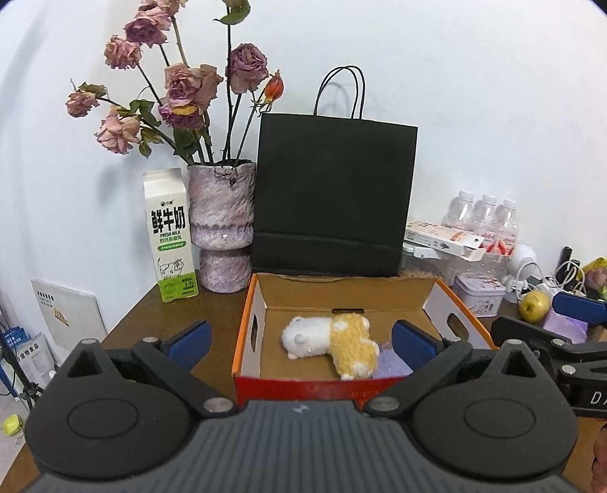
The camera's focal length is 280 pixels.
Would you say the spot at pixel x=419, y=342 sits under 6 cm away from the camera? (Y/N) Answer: N.
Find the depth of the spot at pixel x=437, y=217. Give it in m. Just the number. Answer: 0.556
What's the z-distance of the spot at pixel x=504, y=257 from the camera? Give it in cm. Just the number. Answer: 51.4
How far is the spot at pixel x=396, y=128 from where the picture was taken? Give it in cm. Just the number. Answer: 39.2
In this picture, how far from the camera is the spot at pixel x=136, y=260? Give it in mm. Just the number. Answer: 654
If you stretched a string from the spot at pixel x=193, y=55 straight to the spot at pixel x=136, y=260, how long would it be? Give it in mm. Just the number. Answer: 519
